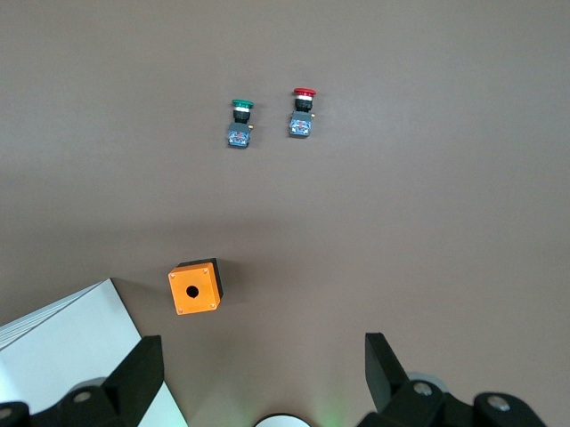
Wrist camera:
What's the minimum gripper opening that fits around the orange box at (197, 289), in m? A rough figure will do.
I'd estimate 0.08 metres.
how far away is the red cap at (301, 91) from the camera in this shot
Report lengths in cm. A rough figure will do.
Estimated at 58 centimetres.
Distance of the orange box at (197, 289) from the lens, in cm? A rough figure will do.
Somewhere near 61 centimetres.
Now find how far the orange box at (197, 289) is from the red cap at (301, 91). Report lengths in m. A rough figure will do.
I'd say 0.39 metres.
